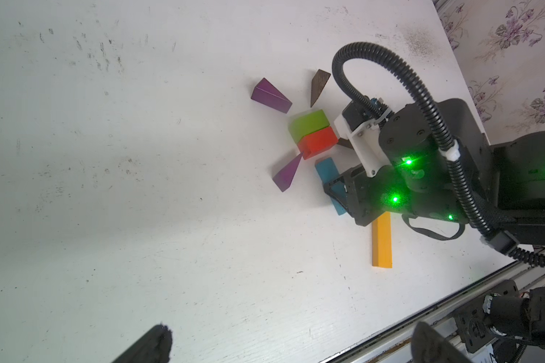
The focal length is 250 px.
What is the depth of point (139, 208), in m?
0.30
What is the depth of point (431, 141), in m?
0.19
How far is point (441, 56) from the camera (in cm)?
66.3
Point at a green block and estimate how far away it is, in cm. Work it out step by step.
Pixel: (311, 122)
Opposite edges: (290, 134), (325, 115)
Apparent span = √((325 - 290)² + (134 - 115)²) = 40 px
True span ≈ 6.6 cm
Distance from the camera = focal length · true span / apparent span = 250 · 6.6 / 40 = 41.2 cm
